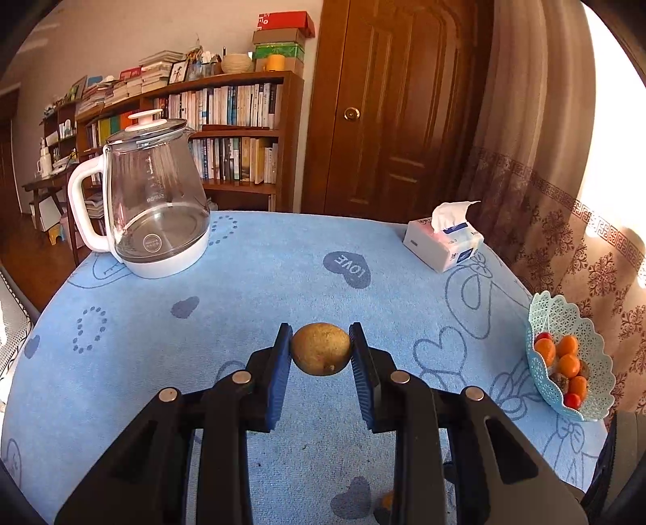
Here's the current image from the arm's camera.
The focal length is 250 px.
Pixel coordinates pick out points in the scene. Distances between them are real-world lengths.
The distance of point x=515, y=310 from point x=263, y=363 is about 38 centimetres.
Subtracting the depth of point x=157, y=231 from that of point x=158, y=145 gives -3 centimetres.
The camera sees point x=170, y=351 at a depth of 20 centimetres.
